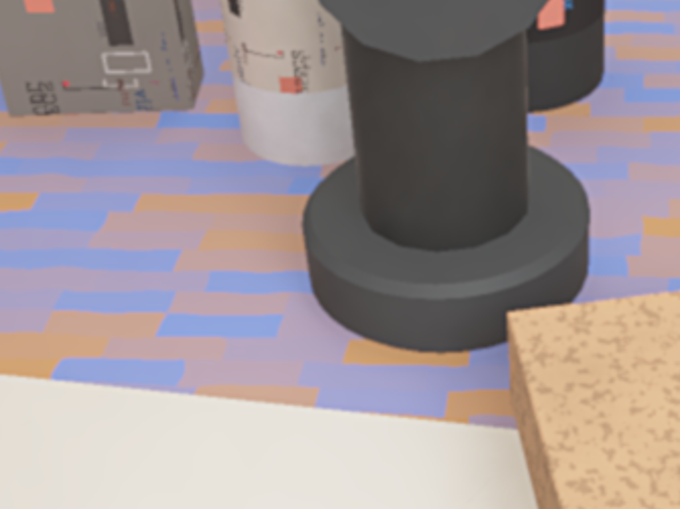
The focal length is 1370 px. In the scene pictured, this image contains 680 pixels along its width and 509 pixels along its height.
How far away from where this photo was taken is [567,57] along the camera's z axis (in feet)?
2.22

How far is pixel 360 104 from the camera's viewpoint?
0.52 meters

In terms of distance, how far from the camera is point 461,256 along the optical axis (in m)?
0.54

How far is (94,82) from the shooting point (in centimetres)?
71.8

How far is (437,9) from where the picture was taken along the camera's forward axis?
1.526 ft

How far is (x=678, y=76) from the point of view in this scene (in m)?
0.71

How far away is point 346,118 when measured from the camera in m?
0.66

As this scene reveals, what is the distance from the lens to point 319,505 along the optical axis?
48.7cm

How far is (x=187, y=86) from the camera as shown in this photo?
71.5 centimetres
